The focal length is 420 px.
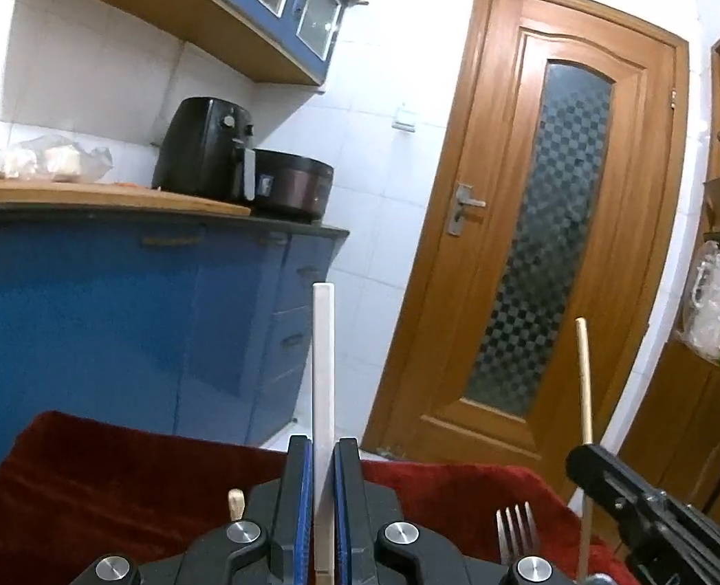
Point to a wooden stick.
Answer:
[237, 504]

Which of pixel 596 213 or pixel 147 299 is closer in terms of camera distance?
pixel 147 299

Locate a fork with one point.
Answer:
[517, 532]

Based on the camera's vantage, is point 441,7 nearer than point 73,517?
No

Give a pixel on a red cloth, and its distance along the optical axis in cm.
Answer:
(96, 487), 26.0 cm

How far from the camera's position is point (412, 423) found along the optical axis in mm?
1528

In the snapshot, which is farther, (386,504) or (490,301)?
(490,301)

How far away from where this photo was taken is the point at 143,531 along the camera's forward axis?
0.239 metres

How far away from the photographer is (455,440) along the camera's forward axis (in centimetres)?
146.3

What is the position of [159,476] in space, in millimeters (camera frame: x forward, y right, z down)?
(303, -167, 152)

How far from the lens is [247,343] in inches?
43.66

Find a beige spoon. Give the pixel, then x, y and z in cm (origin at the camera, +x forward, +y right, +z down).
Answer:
(324, 556), at (10.5, -0.9, 7.5)

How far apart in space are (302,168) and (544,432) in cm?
123.7

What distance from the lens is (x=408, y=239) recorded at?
1.480 m

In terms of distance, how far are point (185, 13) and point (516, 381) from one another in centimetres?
156.5

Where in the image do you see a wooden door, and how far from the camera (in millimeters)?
(536, 212), 1353 millimeters

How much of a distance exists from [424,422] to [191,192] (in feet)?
3.624

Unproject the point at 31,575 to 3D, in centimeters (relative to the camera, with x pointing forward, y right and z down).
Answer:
(15.7, -20.1, 16.9)

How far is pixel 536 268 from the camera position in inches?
54.00

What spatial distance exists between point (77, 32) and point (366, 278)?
4.069ft

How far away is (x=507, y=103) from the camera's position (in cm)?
133.7

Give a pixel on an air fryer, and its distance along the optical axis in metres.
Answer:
(210, 157), 1.023 metres

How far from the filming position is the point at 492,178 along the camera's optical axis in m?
1.380
